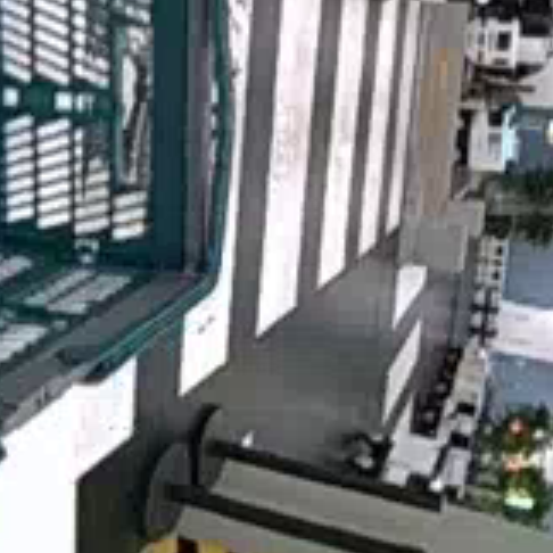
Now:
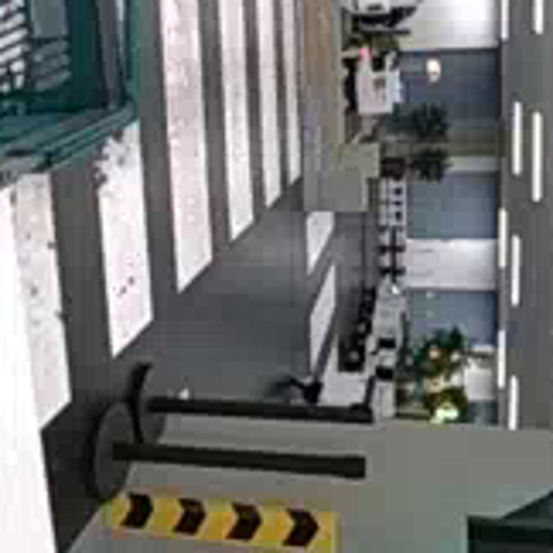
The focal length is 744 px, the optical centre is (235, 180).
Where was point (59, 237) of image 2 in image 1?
hidden
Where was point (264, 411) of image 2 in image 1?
[326, 477]
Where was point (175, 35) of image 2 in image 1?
[290, 79]
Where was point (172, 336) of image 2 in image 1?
[244, 379]
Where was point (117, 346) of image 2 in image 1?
[187, 385]
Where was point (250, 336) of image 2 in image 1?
[324, 386]
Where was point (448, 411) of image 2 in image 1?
[524, 498]
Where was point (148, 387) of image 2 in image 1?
[211, 430]
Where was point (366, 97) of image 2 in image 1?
[479, 151]
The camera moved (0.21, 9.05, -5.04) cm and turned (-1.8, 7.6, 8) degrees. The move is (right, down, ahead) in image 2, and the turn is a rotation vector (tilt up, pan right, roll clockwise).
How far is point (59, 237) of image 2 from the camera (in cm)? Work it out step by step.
Same point in image 1: hidden, so can't triangulate
Depth ≈ 225.7 cm
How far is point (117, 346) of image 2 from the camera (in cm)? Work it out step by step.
Same point in image 1: (187, 385)
Lens distortion: small
With the camera's turn undone = (187, 385) rotated by (1.8, -7.6, -8) degrees = (115, 375)
Disparity in y = 375 − 346 = 29 px
Pixels from centre = 375 − 180 = 195 px
Depth = (focal length × move down − pixels from centre × move ahead) / disparity = (744 × 9.05 − 195 × (-5.04)) / 29 = (6733.2 − (-982.8)) / 29 = 7716 / 29 = 266.1 cm
